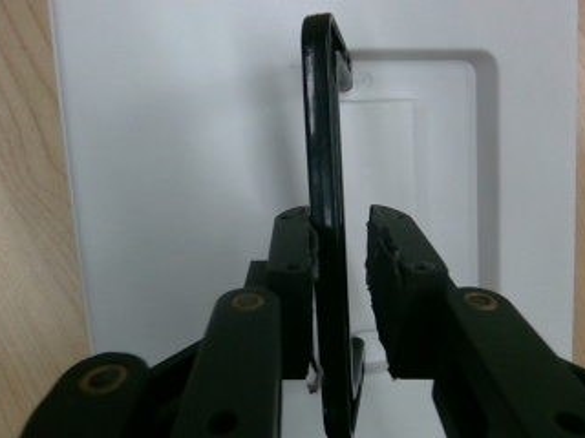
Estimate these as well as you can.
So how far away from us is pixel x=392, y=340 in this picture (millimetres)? 80 millimetres
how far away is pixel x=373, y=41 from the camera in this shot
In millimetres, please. 138 millimetres
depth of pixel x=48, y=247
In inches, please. 5.9 inches
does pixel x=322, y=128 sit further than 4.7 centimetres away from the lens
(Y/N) Y
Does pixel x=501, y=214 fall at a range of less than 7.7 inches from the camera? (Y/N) Y
